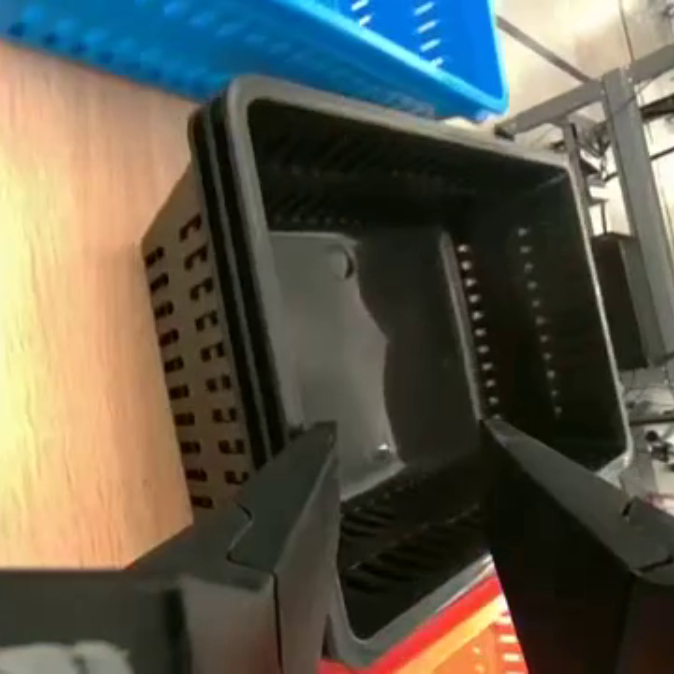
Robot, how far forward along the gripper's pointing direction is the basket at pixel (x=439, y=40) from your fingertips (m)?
0.158 m
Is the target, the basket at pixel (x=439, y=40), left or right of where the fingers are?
right
